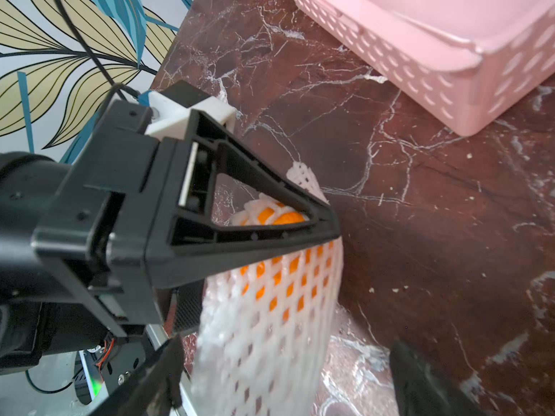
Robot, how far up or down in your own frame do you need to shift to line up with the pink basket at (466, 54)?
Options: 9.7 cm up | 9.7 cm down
9.7 cm up
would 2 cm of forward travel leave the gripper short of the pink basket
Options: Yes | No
Yes
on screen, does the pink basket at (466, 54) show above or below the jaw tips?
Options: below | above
above
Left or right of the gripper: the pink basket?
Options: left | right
right
